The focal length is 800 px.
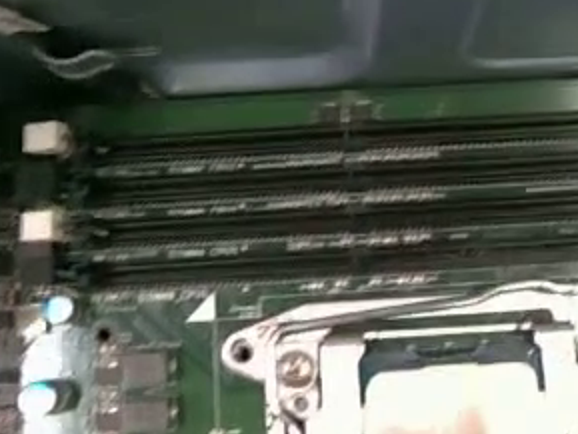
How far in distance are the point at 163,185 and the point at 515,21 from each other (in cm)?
9.0

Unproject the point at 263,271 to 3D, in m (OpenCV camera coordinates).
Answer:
(-0.006, 0.013, 0.189)

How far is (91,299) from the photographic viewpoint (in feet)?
0.63

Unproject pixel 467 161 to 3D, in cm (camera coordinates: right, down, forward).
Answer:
(4.4, -1.4, 19.1)

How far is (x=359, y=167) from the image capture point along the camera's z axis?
0.19 meters

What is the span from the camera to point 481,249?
7.35 inches

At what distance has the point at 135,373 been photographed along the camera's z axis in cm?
18.2

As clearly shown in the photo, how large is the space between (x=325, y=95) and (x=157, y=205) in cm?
4.9

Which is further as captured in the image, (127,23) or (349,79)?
(349,79)

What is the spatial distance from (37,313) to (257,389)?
0.05m

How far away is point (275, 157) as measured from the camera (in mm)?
194

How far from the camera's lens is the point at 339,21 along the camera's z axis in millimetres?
168

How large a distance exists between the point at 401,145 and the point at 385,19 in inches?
1.47

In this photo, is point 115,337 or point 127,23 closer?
point 127,23

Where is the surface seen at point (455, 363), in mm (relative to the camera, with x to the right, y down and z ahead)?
(37, 33, 177)

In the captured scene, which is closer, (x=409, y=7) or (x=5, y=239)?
(x=409, y=7)

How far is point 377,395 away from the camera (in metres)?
0.18

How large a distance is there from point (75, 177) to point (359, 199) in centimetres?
6.6

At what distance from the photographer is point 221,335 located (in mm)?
189

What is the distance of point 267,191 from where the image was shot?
193 millimetres
